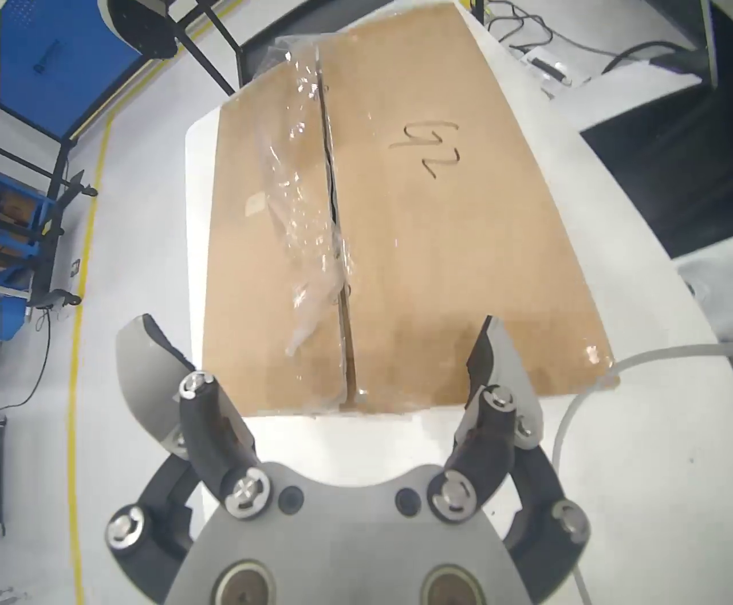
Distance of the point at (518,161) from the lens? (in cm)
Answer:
15.3 cm
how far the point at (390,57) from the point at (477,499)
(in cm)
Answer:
28.1 cm
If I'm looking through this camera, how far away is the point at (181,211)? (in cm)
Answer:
155.2 cm
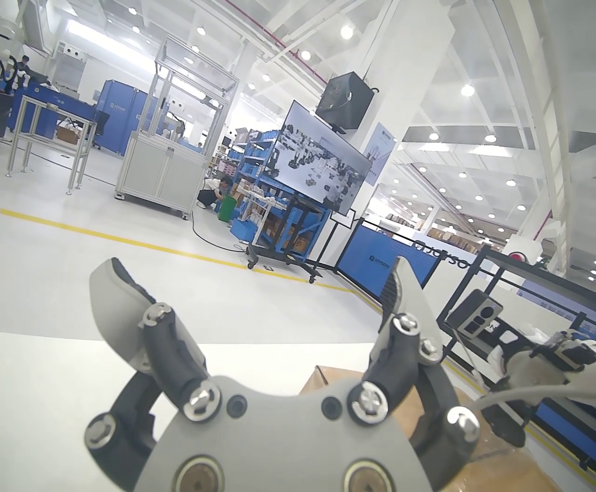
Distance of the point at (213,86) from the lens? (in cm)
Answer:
311.3 cm
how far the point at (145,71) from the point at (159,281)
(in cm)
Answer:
551.9 cm
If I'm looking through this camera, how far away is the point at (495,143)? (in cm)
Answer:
420.7 cm
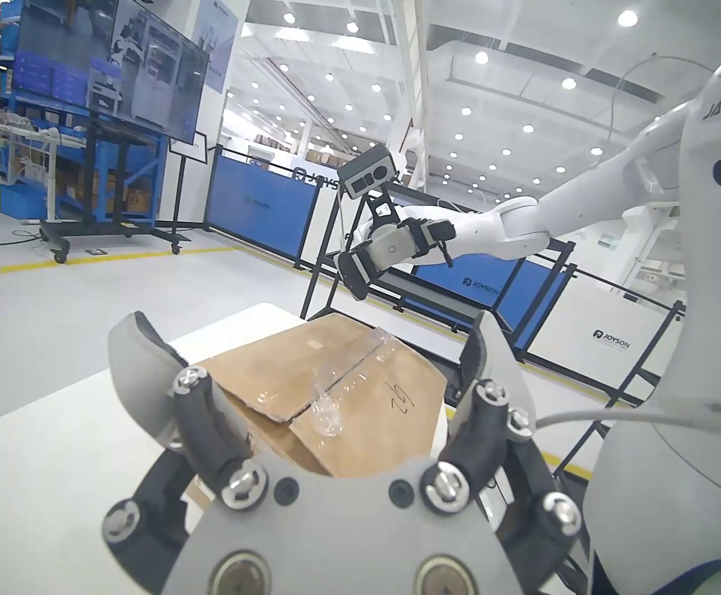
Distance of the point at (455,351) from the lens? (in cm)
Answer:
260.5 cm
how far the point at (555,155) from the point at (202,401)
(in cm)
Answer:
647.3 cm
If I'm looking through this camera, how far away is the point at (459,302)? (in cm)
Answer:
117.2 cm
